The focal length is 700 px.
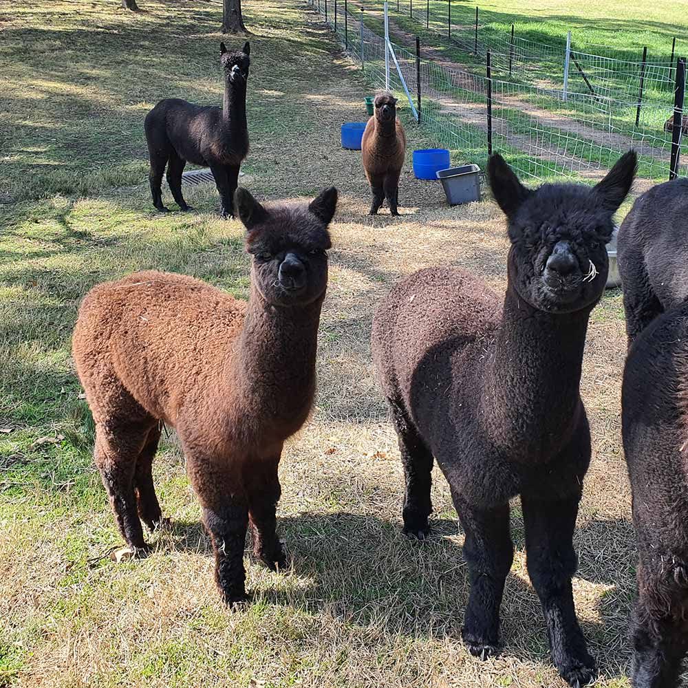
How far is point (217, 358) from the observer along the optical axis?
11.5 feet

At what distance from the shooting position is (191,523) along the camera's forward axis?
4.22 metres

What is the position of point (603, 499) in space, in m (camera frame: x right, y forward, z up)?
(1.55, 4.17, -0.93)

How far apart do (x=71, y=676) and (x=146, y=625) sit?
0.41 meters

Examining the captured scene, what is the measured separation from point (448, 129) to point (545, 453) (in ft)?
40.5

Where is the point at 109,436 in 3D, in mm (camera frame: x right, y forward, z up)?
(-1286, 3838, -508)

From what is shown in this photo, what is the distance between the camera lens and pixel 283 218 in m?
3.09

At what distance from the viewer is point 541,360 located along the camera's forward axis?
262cm

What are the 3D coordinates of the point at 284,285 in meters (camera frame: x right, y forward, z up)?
(-0.25, 2.89, 0.24)

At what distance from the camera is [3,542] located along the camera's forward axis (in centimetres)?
392

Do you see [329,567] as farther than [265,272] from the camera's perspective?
Yes

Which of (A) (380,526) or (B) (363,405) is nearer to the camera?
(A) (380,526)

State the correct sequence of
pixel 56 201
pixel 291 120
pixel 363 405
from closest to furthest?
pixel 363 405, pixel 56 201, pixel 291 120

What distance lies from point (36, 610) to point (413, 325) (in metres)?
2.41

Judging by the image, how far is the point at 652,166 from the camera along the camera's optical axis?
35.1ft

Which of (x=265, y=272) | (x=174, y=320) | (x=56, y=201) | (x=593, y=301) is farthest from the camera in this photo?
(x=56, y=201)

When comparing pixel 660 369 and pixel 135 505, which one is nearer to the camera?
pixel 660 369

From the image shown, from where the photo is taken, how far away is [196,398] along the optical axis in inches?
136

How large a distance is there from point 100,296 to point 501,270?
4.67m

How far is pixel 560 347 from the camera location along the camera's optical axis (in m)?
2.59

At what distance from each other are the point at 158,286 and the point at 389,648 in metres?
2.30

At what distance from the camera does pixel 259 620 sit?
3475 millimetres

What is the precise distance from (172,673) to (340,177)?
9667 millimetres
